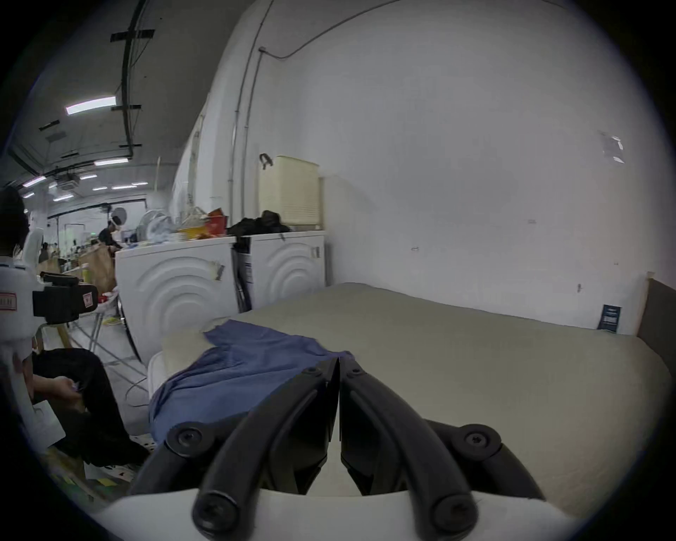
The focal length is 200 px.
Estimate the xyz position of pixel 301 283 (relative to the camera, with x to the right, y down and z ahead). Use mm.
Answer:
(-228, 76, 1230)

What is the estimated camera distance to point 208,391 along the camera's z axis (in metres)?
0.34

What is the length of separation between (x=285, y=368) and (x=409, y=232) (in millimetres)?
952

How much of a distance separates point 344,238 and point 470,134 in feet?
3.43

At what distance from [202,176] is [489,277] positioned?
2514mm

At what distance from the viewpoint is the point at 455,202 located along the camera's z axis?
888mm

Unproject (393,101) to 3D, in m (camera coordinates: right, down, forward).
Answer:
(0.354, -1.085, 0.950)

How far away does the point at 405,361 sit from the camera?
50.3cm

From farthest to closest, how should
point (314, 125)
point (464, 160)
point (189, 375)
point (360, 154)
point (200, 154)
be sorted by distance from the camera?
1. point (200, 154)
2. point (314, 125)
3. point (360, 154)
4. point (464, 160)
5. point (189, 375)

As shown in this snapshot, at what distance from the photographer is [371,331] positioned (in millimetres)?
685

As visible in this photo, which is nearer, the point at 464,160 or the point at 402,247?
the point at 464,160

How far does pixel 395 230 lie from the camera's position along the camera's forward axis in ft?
3.75

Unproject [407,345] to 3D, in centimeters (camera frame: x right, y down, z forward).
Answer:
(21.8, 23.5, 58.1)

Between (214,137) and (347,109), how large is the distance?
3.946ft

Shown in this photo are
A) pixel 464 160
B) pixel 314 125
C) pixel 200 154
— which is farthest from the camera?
pixel 200 154

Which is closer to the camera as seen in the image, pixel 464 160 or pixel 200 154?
pixel 464 160

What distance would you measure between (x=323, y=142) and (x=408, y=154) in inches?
29.06

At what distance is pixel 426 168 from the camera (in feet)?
3.11

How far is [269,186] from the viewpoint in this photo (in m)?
1.17

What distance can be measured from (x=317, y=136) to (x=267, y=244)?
3.512 feet

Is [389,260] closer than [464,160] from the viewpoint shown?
No

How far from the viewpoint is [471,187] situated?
0.81 meters

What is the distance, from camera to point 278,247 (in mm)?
1058
